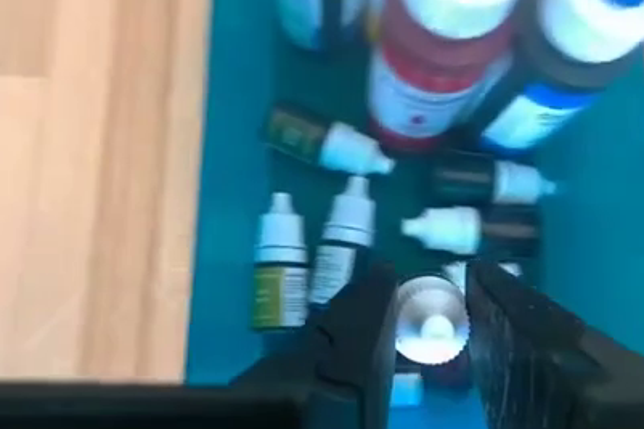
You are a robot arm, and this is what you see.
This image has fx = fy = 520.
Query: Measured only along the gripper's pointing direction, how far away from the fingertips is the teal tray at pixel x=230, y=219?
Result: about 80 millimetres
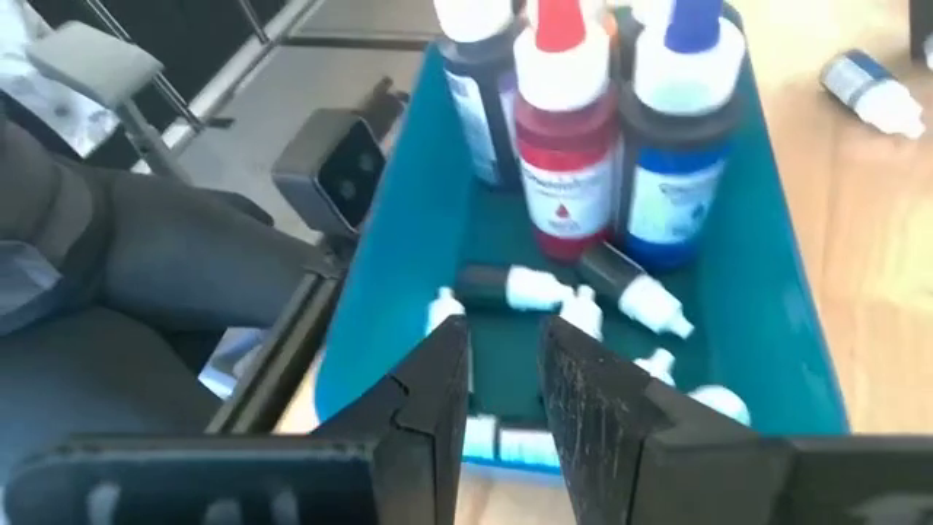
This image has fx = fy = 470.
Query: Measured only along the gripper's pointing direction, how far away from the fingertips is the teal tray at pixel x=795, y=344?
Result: about 8 millimetres
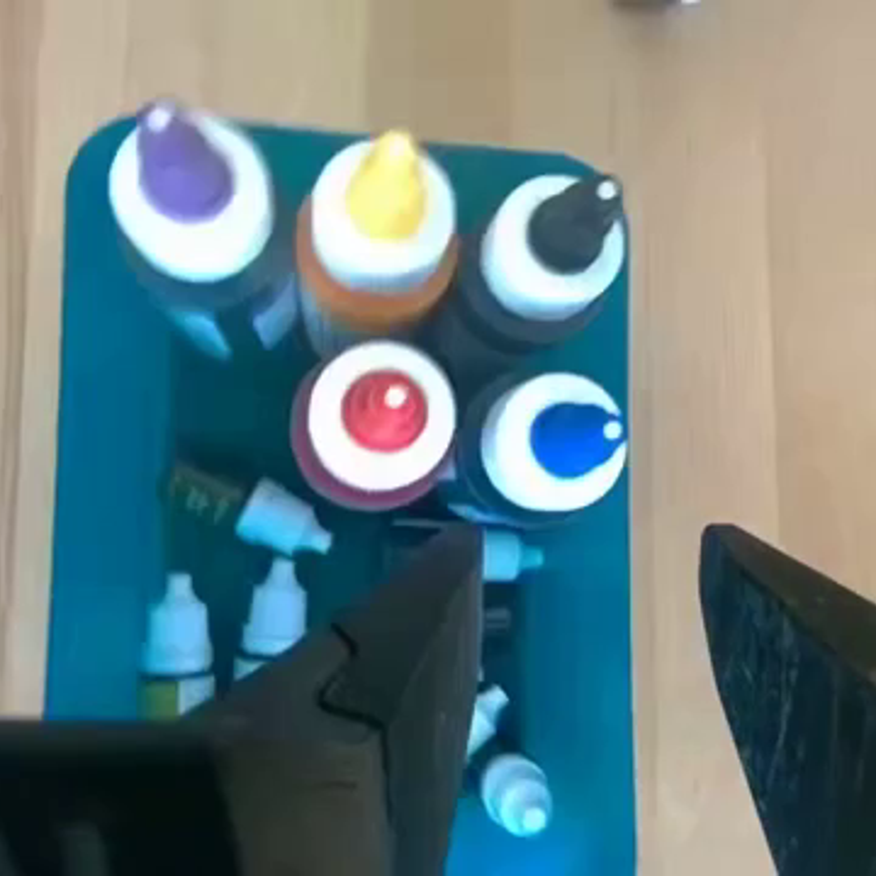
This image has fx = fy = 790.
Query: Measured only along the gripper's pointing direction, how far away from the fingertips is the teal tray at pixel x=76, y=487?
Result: about 103 millimetres
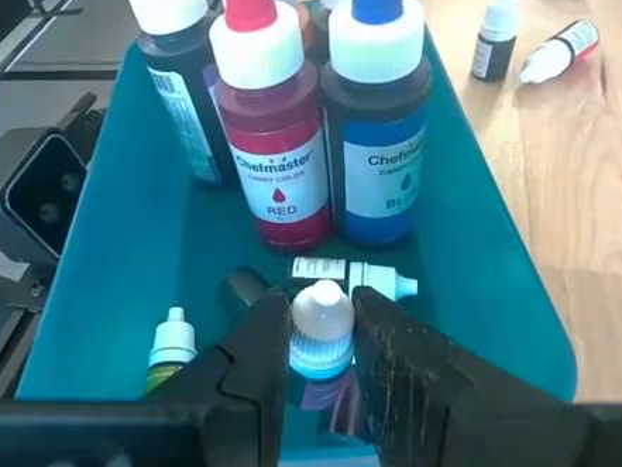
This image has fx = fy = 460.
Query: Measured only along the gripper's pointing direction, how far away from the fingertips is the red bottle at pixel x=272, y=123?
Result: about 51 millimetres
